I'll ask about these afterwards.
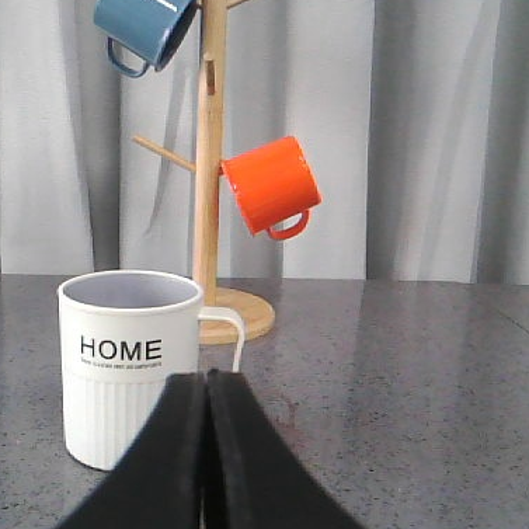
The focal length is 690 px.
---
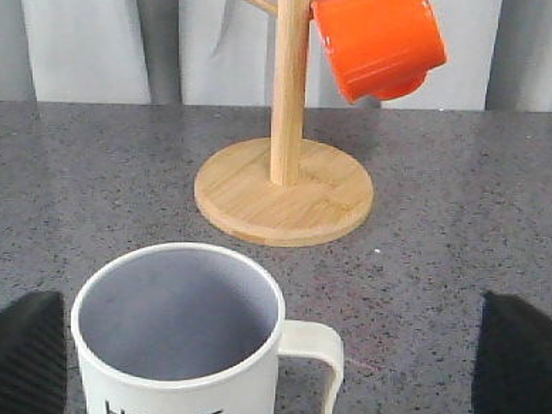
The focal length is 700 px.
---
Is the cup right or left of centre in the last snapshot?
right

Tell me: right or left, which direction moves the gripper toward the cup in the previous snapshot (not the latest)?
left

